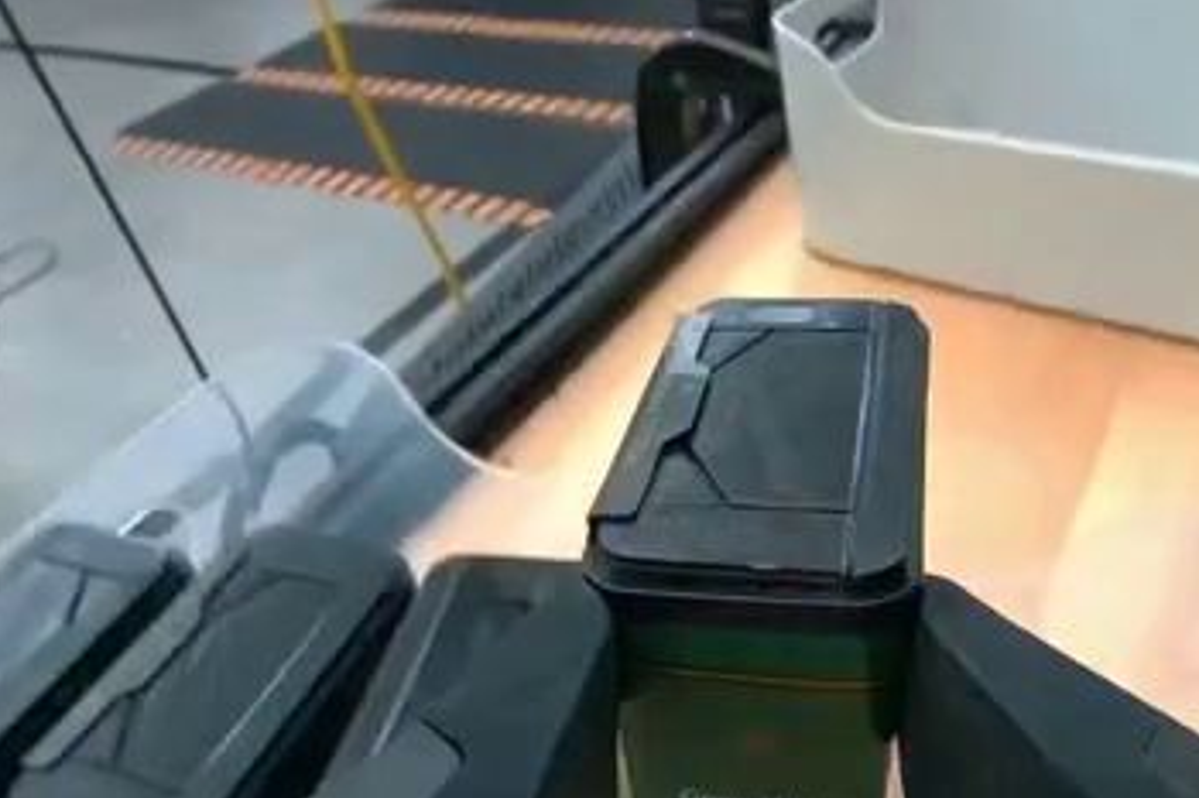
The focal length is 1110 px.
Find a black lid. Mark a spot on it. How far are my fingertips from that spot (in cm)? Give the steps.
Where the fingertips would meet: at (748, 647), depth ~ 11.0 cm
Black lid: at (762, 494), depth ~ 10.5 cm
Ahead = object depth - fingertip depth = 10.5 - 11.0 = -0.5 cm
Right of the fingertips ~ 0.1 cm
Down from the fingertips ~ -1.5 cm
Total distance = sqrt(ahead**2 + right**2 + down**2) = sqrt((-0.5)**2 + 0.1**2 + (-1.5)**2) = 1.6 cm
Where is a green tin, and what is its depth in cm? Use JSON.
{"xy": [755, 573], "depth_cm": 9.7}
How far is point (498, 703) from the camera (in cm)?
7.8
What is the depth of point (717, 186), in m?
0.430
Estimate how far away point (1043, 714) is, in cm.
7.5
